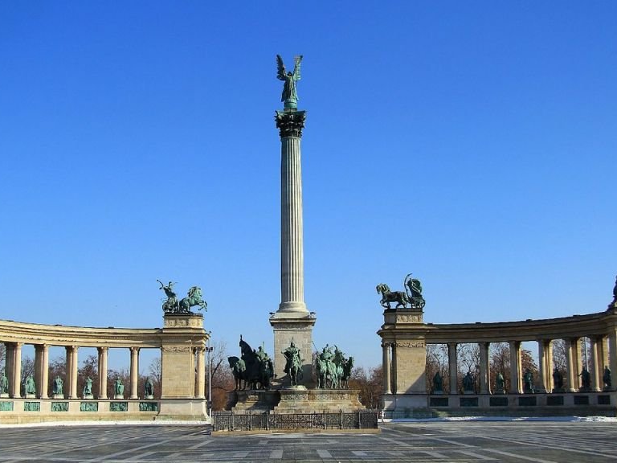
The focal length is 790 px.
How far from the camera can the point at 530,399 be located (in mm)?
77002

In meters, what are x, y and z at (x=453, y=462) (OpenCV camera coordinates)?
(4.65, 7.40, 25.46)

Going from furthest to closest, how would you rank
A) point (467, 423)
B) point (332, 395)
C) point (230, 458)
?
point (467, 423)
point (332, 395)
point (230, 458)

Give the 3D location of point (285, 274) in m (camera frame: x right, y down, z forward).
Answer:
(-1.62, 3.03, 55.86)

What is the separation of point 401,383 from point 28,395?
36.3 meters

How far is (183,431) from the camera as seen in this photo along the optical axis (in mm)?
54133

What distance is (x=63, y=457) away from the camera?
2986 centimetres

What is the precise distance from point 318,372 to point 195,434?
29.1 feet

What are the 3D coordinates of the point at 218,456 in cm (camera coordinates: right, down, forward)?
(-331, 830, 2924)

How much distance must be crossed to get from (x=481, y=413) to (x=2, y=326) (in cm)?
4674

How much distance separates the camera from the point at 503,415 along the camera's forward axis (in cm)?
7728

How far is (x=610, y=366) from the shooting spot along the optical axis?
7303 centimetres

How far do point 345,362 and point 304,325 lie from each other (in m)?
3.95

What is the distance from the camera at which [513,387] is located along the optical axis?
78484 millimetres

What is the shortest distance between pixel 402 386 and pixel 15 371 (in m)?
37.3

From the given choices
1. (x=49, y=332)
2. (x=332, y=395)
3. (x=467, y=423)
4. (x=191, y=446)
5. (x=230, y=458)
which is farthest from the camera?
(x=49, y=332)

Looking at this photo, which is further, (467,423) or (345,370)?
(467,423)

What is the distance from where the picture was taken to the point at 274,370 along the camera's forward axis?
174ft

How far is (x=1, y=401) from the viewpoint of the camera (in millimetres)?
71795

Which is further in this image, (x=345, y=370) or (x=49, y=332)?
(x=49, y=332)

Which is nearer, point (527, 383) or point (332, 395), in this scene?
point (332, 395)

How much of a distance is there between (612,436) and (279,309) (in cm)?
2294

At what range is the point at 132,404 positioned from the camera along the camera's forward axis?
259 ft
